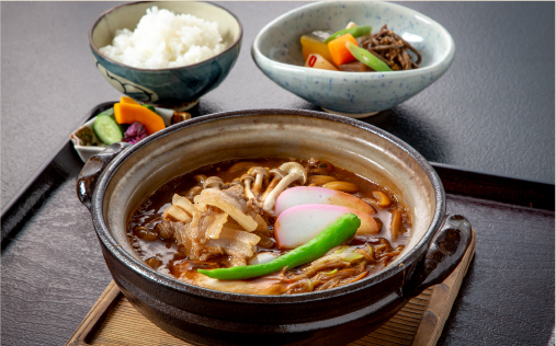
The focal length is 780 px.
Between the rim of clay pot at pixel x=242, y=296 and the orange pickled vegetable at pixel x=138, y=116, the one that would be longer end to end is the rim of clay pot.
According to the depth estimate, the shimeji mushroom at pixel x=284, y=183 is 19 in from the camera.
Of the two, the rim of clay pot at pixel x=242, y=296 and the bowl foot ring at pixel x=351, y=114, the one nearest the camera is the rim of clay pot.
